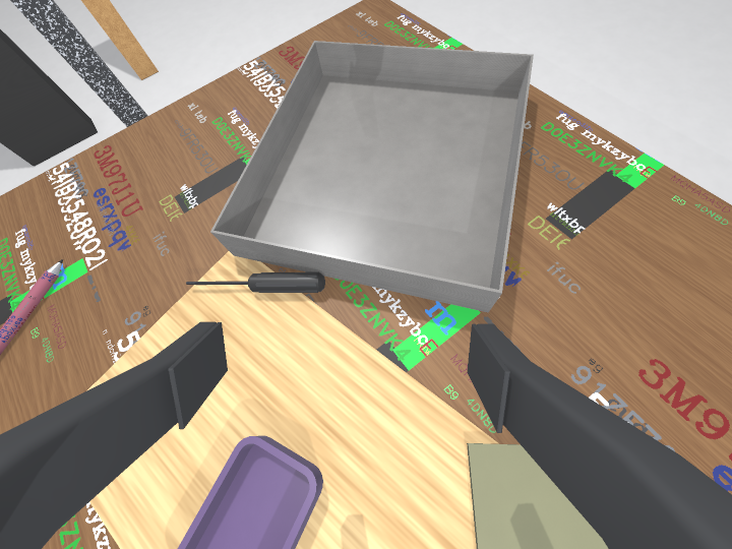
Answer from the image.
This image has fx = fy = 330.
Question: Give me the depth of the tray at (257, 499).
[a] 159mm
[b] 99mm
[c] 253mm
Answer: [c]

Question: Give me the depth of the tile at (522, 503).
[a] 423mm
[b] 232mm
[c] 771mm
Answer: [b]

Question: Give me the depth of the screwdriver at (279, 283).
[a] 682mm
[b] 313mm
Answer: [b]

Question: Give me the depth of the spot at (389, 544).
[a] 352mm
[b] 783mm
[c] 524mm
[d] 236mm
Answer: [d]

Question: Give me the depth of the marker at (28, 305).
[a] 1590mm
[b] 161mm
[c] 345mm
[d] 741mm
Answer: [c]

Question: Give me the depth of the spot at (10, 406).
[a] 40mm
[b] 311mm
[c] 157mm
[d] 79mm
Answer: [b]

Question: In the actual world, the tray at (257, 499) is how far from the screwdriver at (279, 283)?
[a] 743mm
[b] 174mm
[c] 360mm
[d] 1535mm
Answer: [b]

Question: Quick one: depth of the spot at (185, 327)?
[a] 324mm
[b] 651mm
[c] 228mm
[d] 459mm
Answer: [a]

